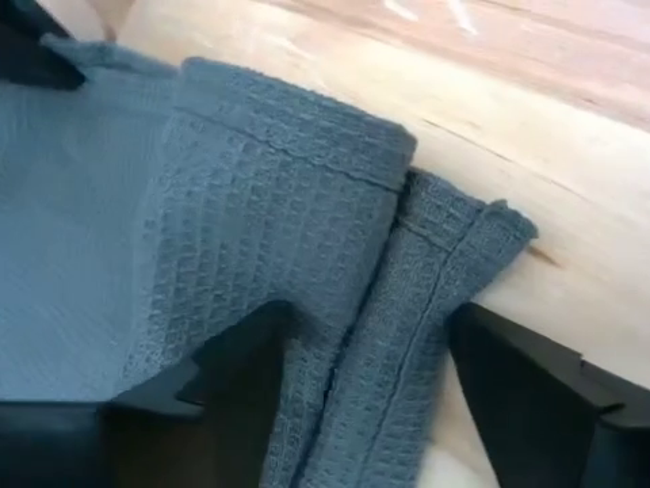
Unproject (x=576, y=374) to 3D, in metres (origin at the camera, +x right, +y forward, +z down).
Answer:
(0.039, 0.067, 0.020)

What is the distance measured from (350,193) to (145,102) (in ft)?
0.327

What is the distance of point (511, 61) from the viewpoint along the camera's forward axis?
113 mm

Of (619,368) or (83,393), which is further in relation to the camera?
(83,393)

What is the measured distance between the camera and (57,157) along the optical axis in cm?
17.4

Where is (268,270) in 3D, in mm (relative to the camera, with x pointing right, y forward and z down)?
(-14, 106, 6)

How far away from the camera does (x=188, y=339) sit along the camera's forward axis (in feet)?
0.363

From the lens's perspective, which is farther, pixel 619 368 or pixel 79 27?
pixel 79 27

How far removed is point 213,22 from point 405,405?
0.148 m

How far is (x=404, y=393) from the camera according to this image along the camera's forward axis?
0.103m

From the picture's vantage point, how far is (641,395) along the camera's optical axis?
0.202 ft

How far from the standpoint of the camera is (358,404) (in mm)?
106

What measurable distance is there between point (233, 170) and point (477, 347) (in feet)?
0.221

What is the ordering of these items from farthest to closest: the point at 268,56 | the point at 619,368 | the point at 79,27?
the point at 79,27
the point at 268,56
the point at 619,368

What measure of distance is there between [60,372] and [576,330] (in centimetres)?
17.3

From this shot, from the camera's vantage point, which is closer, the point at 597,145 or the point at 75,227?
the point at 597,145

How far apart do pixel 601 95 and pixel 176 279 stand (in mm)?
111

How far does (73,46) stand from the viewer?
0.170 m

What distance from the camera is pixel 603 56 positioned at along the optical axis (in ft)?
0.341

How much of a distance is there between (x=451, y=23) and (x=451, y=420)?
0.105 meters

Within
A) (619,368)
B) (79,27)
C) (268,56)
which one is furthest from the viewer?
(79,27)

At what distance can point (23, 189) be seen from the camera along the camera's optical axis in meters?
0.181

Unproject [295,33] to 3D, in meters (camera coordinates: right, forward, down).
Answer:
(-0.010, 0.145, -0.070)
